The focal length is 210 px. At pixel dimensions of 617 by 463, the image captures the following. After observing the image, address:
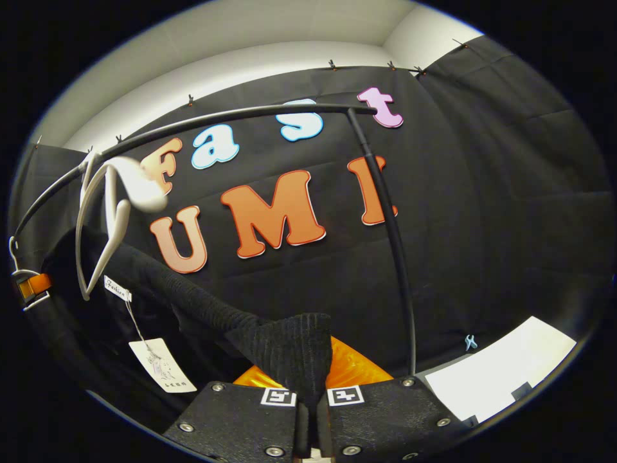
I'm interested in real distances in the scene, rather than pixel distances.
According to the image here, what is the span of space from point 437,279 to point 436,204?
42.5 cm

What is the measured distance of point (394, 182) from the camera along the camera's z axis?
83.6cm

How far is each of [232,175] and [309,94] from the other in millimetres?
618

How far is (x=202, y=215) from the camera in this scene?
81.6 centimetres

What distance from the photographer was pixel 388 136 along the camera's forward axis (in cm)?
82.2

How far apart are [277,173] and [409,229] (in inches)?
25.48

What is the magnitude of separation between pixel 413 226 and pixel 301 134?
694 mm

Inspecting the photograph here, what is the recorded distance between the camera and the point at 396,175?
83.5 centimetres

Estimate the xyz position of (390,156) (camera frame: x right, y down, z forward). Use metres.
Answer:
(0.377, -0.392, 0.829)

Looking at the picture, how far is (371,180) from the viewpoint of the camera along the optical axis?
0.828 m

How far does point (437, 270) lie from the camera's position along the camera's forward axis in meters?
0.862

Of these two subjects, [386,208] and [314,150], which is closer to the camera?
[386,208]

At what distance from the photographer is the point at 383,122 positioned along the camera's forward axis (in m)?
0.820

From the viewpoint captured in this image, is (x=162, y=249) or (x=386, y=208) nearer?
(x=386, y=208)

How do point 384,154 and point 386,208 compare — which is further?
point 384,154

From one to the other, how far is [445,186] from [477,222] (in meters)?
0.317

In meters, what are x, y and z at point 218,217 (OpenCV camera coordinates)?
(-0.386, -0.072, 0.817)

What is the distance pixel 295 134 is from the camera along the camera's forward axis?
0.814m

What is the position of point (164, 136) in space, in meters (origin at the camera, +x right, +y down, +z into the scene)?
(-0.191, -0.145, 0.193)

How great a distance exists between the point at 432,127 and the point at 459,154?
228 mm

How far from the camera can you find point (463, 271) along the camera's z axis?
2.812 feet
